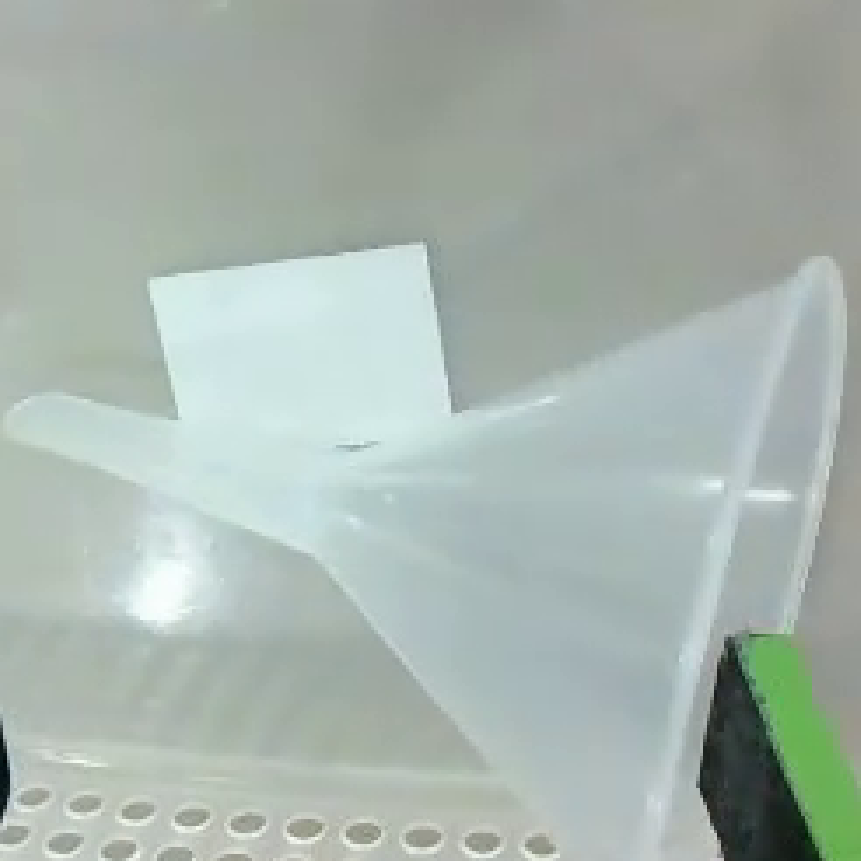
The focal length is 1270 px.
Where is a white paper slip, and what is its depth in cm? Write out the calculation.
Pixel: (302, 344)
Endpoints: (169, 370), (440, 334)
Size in pixels = √((440 − 169)² + (370 − 334)²) = 273 px
Actual size ≈ 5.1 cm
Distance from the camera = focal length × actual size ÷ size in pixels = 1270 × 5.1 ÷ 273 = 23.7 cm
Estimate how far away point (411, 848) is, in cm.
24.0
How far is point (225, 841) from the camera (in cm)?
24.7
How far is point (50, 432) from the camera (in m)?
0.243
